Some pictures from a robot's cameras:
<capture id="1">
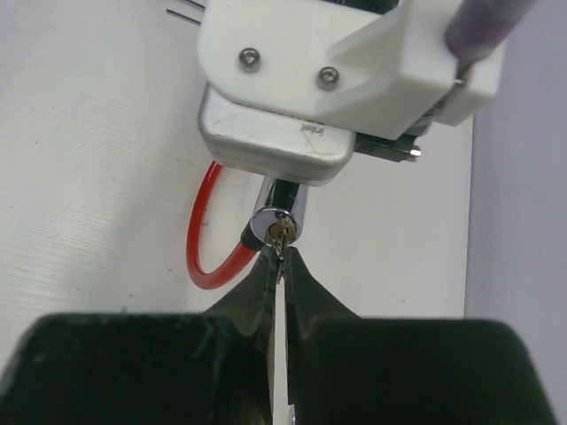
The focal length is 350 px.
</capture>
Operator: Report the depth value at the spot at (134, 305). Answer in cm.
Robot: ~32.4 centimeters
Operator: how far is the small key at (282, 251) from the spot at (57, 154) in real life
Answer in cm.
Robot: ~27.6 centimeters
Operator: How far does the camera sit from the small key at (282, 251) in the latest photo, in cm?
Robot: ~14.0 centimeters
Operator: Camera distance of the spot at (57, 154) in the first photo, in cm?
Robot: ~31.0 centimeters
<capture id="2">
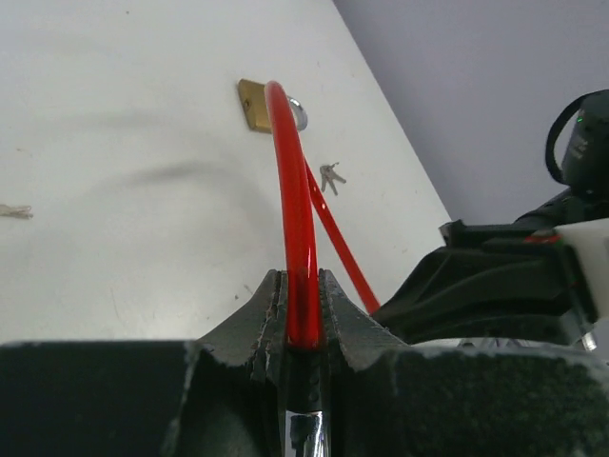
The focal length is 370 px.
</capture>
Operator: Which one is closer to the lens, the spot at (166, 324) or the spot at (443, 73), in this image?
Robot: The spot at (166, 324)
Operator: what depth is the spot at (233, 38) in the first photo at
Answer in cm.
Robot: ~8.4 centimeters
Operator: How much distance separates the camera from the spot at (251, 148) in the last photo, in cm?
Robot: ~43.9 centimeters
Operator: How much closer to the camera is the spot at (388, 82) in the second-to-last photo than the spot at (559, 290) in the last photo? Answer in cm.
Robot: 14.2 centimeters
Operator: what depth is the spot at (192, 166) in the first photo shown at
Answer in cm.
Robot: ~37.3 centimeters
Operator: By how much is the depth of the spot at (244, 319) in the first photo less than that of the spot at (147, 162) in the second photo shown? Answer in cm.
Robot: 26.9 centimeters
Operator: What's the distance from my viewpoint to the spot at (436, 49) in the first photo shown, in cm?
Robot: ~6.2 centimeters
